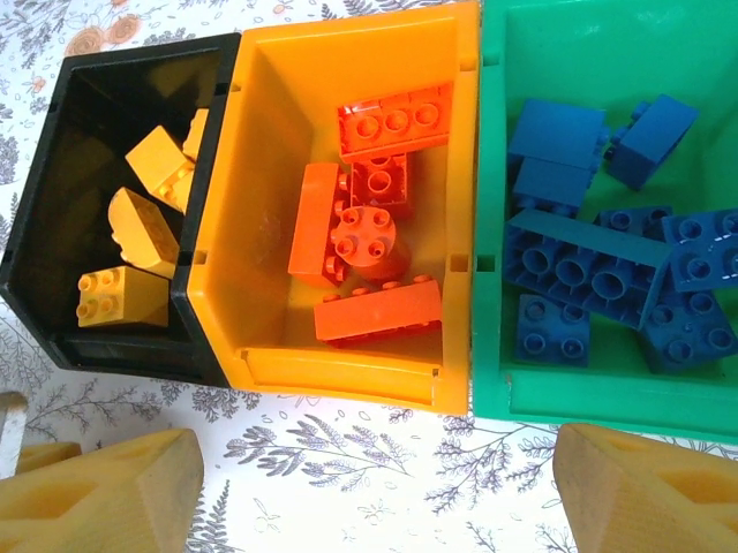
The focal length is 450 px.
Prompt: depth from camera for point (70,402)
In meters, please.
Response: 0.295 meters

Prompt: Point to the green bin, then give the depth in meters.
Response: (490,173), 0.174 meters

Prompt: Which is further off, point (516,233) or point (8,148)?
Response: point (8,148)

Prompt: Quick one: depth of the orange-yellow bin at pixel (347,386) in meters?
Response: 0.211 meters

